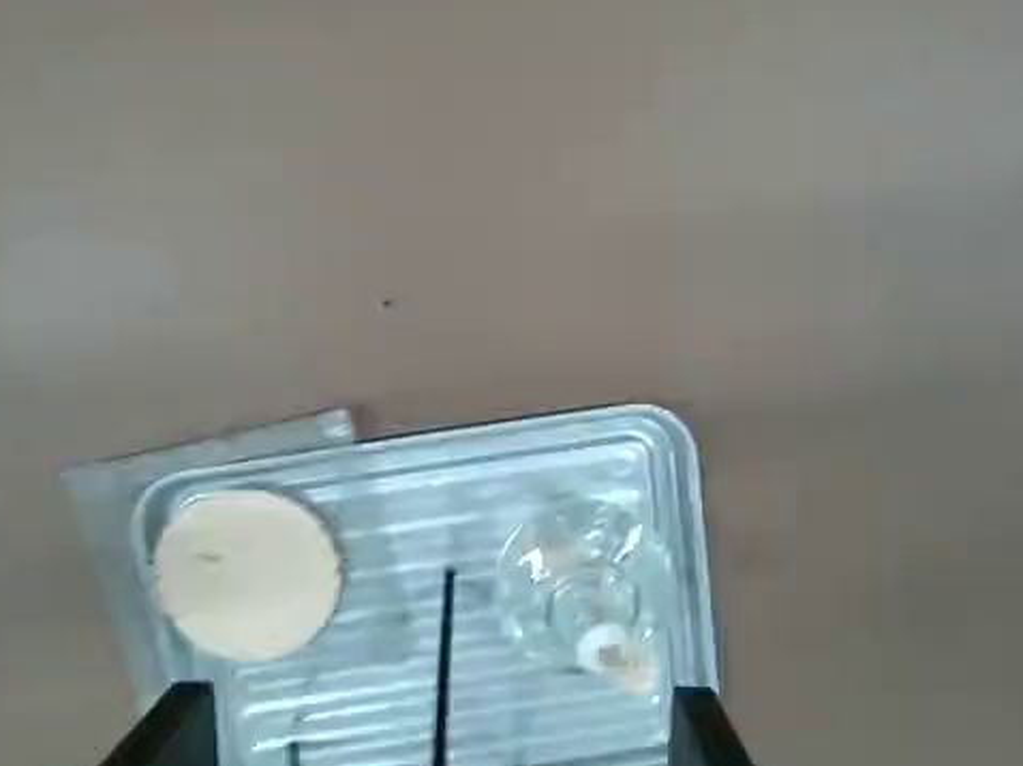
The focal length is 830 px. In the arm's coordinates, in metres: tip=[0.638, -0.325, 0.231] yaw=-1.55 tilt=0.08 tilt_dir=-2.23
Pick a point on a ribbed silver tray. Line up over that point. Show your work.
Ribbed silver tray: pixel (414, 506)
Spot straight below the gripper: (450, 455)
Gap right in the image ~ -0.017 m
Gap up in the image ~ -0.024 m
Image right, in the arm's axes = (cos(yaw), sin(yaw)) = (cos(-1.55), sin(-1.55)) = (0.021, -1.000)
Image up, in the arm's axes = (-sin(yaw), cos(yaw)) = (1.000, 0.021)
Move = gap right * image right + gap up * image up = -0.017 * (0.021, -1.000) + (-0.024) * (1.000, 0.021) = (-0.024, 0.016) m
Goal = tip + move = (0.638, -0.325) + (-0.024, 0.016) = (0.614, -0.309) m
Length of the move = sqrt((-0.024)**2 + 0.016**2) = 0.029 m
Lined up before moving (within 0.02 m)? 0.029 >= 0.02, so no
